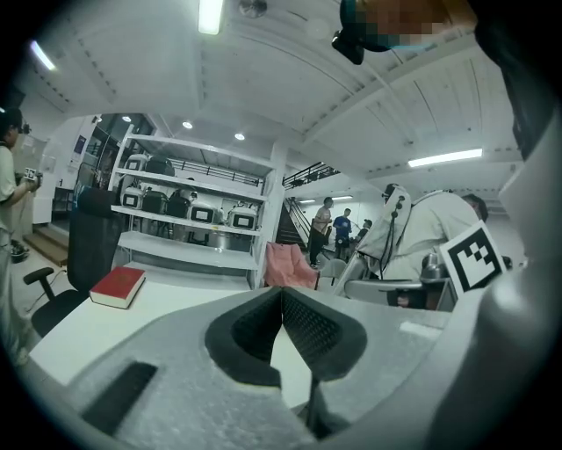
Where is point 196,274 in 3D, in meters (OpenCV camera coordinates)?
(-1.333, 0.823, 1.798)

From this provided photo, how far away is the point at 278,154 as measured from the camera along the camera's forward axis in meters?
2.19

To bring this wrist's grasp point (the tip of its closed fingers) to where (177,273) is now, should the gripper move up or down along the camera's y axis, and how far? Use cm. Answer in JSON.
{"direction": "down", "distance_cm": 73.2}

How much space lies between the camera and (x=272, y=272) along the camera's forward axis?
1679 mm

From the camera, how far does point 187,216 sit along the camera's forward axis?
1254 mm

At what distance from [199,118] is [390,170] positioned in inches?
164.42

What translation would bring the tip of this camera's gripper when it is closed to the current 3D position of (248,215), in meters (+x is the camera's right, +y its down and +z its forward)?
(-0.393, -0.131, 1.404)

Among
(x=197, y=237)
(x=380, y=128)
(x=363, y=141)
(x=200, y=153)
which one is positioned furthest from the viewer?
(x=197, y=237)

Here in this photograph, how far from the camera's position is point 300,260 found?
2.06 metres

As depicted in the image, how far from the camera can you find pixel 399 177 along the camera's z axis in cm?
252.5

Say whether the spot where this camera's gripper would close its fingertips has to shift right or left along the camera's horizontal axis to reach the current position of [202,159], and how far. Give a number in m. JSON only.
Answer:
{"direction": "left", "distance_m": 1.105}

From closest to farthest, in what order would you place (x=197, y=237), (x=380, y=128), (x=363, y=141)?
(x=380, y=128) < (x=363, y=141) < (x=197, y=237)

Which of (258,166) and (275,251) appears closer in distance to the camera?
(258,166)

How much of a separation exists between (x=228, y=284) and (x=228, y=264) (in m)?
0.55

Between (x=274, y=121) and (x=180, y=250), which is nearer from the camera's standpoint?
(x=180, y=250)

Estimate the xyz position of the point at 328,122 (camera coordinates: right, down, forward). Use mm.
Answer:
(716, -1501, 1651)

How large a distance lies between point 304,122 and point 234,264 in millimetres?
2507

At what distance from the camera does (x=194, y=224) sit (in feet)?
4.12

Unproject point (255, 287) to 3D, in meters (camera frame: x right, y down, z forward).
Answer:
(-0.323, 0.841, 1.584)

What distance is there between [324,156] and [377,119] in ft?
4.23

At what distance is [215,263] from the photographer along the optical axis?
4.616 ft

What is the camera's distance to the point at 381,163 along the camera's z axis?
2569mm

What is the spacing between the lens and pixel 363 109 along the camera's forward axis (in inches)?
52.83

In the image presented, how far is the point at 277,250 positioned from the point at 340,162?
2.45m

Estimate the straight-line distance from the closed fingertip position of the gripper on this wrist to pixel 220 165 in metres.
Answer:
2.10

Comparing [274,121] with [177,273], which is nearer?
[177,273]

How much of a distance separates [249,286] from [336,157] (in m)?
3.12
